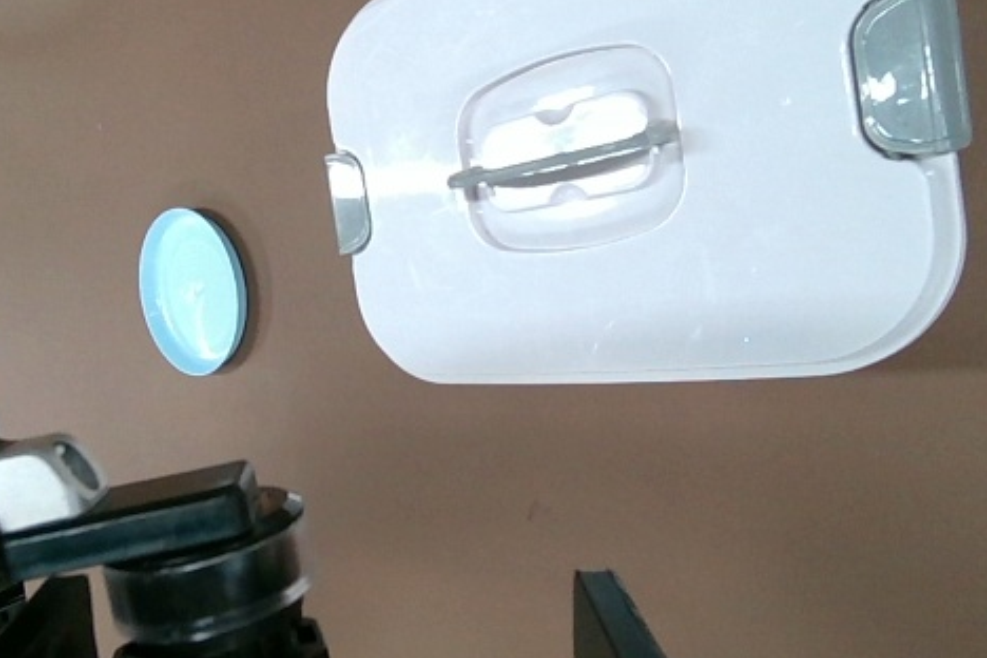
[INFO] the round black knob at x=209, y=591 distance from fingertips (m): 0.094
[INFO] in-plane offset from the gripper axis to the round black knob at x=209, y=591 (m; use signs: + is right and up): (-0.041, -0.039)
